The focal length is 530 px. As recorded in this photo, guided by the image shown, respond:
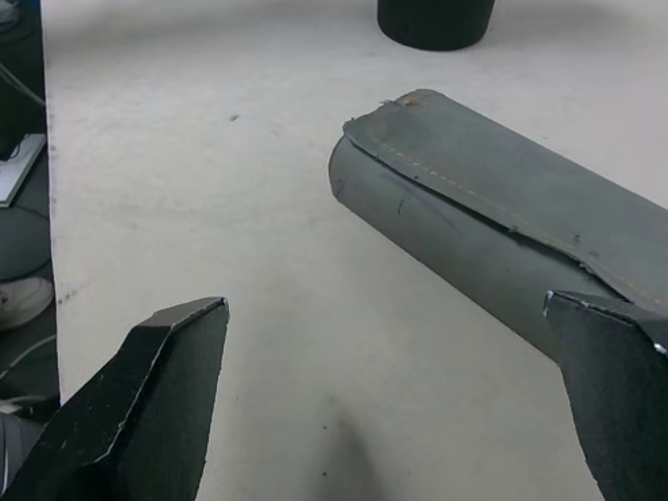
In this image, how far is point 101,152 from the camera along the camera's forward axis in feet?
0.582

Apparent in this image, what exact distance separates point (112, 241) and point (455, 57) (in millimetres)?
152

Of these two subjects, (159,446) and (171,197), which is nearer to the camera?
(159,446)

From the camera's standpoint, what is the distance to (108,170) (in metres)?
0.172

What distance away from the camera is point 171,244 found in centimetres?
15.0

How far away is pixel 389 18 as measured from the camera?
21.9 cm

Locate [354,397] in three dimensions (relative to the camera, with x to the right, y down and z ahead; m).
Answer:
(0.005, 0.033, 0.118)

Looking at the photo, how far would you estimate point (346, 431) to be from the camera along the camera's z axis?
0.364 feet

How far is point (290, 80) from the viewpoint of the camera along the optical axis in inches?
8.05

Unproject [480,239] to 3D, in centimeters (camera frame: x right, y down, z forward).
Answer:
(3.3, -0.3, 12.1)

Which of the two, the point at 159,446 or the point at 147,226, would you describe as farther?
the point at 147,226

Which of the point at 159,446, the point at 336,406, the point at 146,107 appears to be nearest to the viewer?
the point at 159,446

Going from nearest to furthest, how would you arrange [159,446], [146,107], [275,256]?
1. [159,446]
2. [275,256]
3. [146,107]

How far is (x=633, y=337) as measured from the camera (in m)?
0.074

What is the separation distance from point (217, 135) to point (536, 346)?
0.403ft

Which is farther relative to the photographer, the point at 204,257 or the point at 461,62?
the point at 461,62

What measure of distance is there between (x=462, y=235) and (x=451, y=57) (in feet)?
0.396

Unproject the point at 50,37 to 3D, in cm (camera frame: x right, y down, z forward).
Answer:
(-12.2, -9.2, 22.5)

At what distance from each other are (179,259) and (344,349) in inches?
2.10

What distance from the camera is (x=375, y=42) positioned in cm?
22.3

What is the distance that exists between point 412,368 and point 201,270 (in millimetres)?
62

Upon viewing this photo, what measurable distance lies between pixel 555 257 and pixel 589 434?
3.4cm

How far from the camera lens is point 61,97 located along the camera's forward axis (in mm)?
198
